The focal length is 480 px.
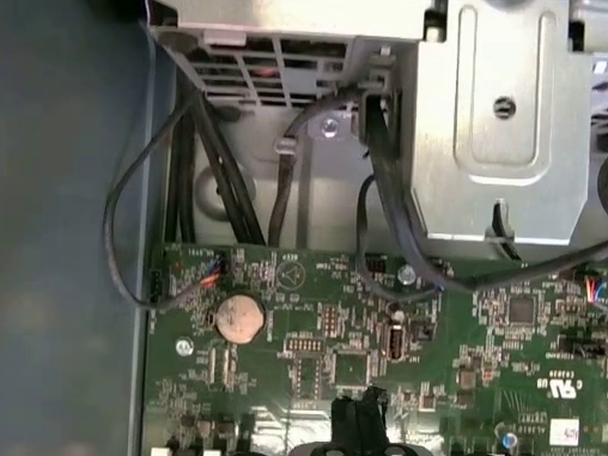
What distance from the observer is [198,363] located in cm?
20.8

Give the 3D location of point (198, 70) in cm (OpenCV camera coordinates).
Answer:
(-3.7, -5.6, 16.8)

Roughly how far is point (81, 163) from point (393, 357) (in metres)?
0.136

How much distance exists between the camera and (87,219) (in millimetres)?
152

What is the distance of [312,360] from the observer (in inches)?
8.17

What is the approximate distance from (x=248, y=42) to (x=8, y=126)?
0.066m

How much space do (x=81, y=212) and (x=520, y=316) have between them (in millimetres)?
179

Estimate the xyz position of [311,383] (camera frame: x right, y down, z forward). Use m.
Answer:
(0.004, 0.068, 0.207)

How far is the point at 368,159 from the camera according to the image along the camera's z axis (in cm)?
22.1

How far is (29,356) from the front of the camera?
0.122 m

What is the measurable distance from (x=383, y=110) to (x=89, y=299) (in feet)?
0.372

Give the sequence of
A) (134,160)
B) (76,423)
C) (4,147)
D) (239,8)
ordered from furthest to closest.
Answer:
(134,160) > (76,423) > (239,8) > (4,147)

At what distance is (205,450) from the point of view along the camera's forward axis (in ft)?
0.643

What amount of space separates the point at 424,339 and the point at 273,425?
0.248 ft

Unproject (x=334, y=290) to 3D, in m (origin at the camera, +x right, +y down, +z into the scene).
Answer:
(0.013, 0.027, 0.207)

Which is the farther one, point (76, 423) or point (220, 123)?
point (220, 123)

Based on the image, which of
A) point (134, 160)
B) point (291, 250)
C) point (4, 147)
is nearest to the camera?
point (4, 147)

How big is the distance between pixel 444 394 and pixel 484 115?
0.133 m

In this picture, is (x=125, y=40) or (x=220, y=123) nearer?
(x=125, y=40)

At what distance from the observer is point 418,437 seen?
206 mm

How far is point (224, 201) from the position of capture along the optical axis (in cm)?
21.9

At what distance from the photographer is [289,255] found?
20.8 centimetres
